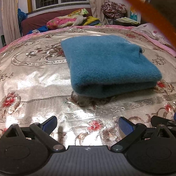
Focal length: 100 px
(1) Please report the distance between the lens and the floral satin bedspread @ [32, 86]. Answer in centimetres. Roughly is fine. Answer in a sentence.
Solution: The camera is 24 cm from the floral satin bedspread @ [32, 86].
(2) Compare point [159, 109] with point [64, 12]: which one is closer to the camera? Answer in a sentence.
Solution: Point [159, 109] sits closer.
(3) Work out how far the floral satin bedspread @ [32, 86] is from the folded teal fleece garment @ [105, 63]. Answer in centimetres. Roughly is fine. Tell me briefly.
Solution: Roughly 19 cm in a straight line.
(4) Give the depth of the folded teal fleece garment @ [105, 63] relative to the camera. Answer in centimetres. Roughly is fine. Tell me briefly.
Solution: Maybe 19 cm.
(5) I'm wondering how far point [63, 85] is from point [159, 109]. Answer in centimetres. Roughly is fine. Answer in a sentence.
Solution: It's about 23 cm.
